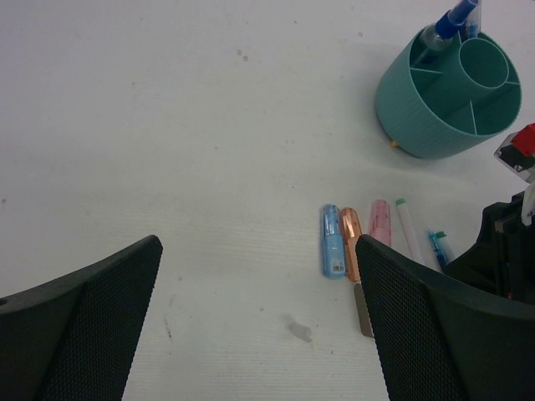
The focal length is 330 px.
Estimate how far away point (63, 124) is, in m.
0.355
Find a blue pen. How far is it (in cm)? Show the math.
Location: (333, 242)
Endpoints: (332, 204), (335, 277)
Span in the image = √((335 - 332)² + (277 - 204)²) = 73 px
Actual span ≈ 8.4 cm
Distance = focal length · actual span / span in the image = 330 · 8.4 / 73 = 38.0 cm
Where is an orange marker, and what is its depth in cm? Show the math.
Location: (352, 231)
Endpoints: (348, 208), (357, 280)
Span in the image = √((357 - 348)² + (280 - 208)²) = 73 px
Actual span ≈ 8.4 cm
Distance = focal length · actual span / span in the image = 330 · 8.4 / 73 = 38.0 cm
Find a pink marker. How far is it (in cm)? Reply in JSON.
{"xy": [379, 215], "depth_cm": 39.6}
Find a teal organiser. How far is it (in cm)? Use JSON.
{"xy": [445, 106], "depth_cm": 38.0}
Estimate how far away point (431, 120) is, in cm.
35.0
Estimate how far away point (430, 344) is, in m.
0.082
